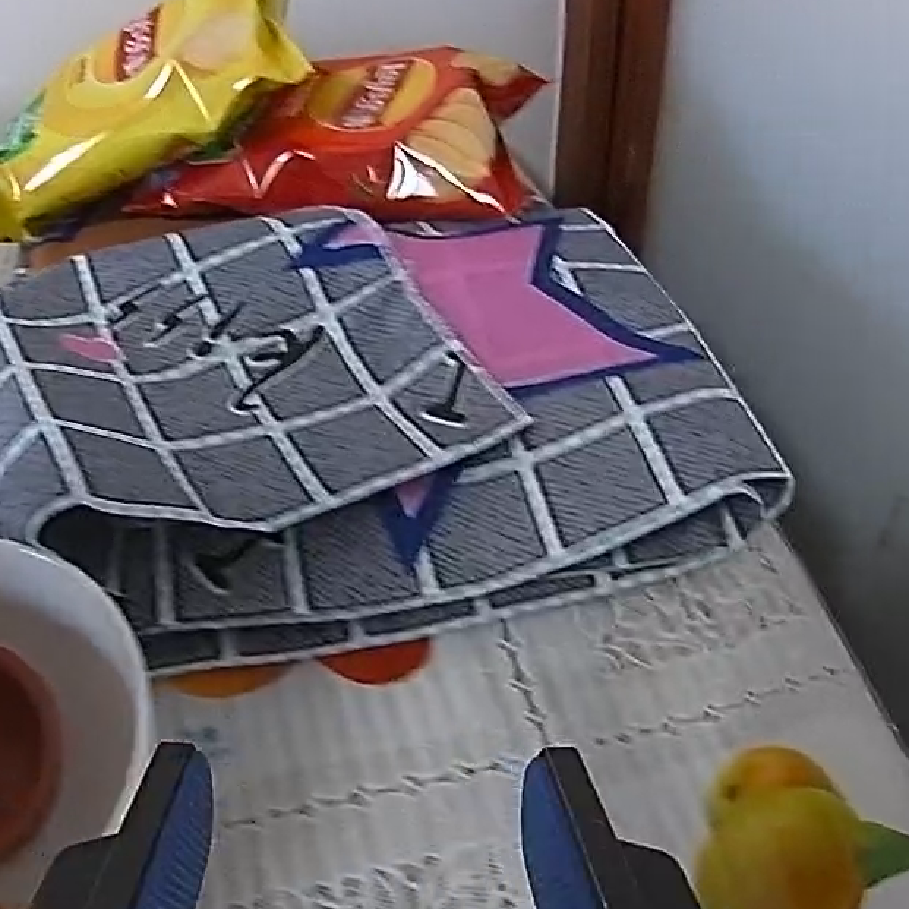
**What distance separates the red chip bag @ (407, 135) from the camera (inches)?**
It's about 14.4 in away.

